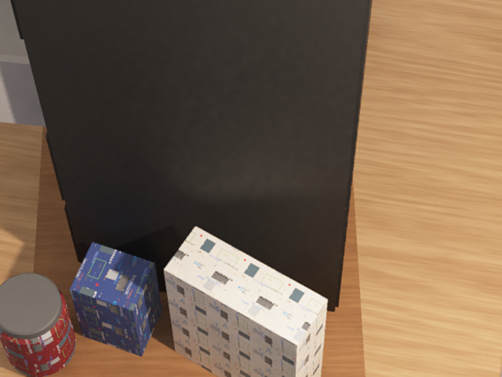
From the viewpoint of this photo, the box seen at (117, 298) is 4.9 ft away.
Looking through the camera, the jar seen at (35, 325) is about 4.9 ft away.
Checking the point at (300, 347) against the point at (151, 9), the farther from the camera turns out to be the point at (300, 347).
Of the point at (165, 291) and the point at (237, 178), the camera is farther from the point at (165, 291).
